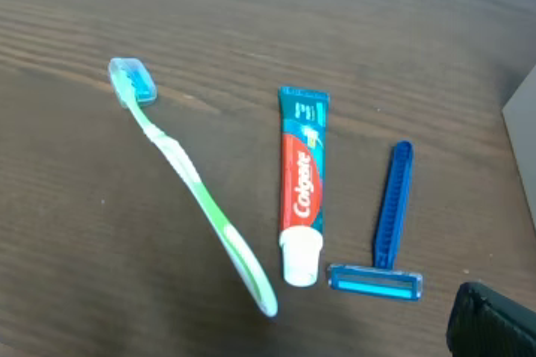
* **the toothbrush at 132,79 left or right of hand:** Left.
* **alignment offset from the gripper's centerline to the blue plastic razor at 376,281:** 8.4 centimeters right, 9.7 centimeters down.
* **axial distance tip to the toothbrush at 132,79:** 23.2 centimeters.
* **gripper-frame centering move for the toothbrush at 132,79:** 5.0 centimeters left, 3.2 centimeters down.
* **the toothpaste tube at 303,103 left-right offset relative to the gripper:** 6.2 centimeters right.
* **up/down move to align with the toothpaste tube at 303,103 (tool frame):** 4.5 centimeters down.
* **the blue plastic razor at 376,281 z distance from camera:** 24.2 centimeters.
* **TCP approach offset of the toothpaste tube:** 22.5 centimeters.
